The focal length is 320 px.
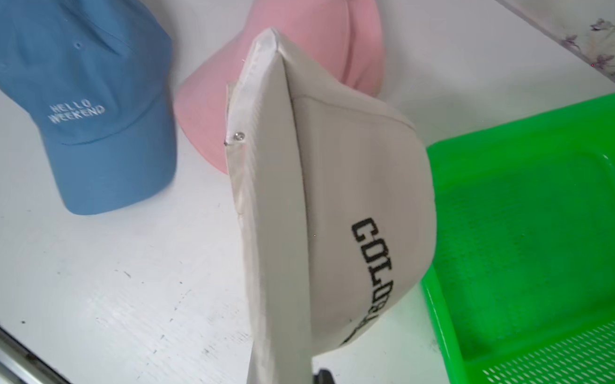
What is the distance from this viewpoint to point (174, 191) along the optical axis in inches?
15.01

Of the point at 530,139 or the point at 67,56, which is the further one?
the point at 530,139

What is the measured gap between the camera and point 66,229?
1.182ft

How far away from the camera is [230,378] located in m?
0.34

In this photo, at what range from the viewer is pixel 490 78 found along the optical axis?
45.8cm

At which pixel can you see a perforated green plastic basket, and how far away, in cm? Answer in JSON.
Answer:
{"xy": [577, 269], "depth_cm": 40.6}

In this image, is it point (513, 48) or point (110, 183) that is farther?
point (513, 48)

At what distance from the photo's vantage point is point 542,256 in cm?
40.5

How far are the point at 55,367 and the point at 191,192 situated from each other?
22.9 centimetres

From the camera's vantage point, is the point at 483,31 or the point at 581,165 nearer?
the point at 581,165

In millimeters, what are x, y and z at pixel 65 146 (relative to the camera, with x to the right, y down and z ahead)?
(-262, -45, 336)

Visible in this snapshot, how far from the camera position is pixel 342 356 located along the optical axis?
1.178 feet

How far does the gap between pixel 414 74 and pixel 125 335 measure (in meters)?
0.48

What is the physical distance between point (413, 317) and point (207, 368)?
0.25 m

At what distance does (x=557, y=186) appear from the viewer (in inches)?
16.77

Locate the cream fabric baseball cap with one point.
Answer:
(362, 181)

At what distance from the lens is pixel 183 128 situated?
36.0 centimetres

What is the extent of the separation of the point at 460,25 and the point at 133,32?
43.1 centimetres

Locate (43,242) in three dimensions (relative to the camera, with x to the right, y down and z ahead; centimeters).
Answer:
(-30.7, 5.5, 35.5)
